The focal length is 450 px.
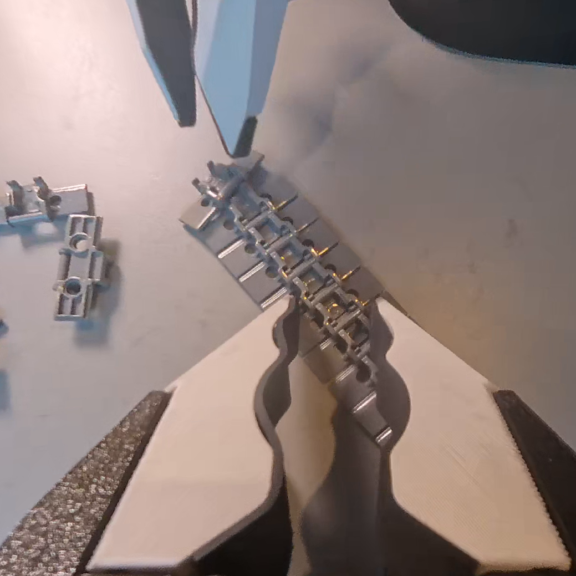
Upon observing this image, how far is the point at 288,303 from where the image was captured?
133 mm

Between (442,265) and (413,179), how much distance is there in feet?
0.120

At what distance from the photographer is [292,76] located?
19.5cm

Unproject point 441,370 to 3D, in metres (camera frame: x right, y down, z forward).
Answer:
(0.035, 0.019, 0.097)

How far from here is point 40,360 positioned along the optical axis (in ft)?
0.521

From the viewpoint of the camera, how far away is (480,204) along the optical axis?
169mm

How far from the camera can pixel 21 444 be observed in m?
0.149

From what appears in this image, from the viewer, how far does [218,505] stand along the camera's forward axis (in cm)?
6.9

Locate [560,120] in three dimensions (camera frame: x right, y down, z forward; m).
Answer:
(0.111, -0.067, 0.180)

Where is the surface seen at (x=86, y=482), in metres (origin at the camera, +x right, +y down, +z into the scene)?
(-0.033, 0.033, 0.076)

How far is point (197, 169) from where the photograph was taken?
0.182 meters

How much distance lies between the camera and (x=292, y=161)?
0.594ft

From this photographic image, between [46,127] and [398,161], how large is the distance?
134 mm

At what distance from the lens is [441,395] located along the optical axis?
3.51 inches
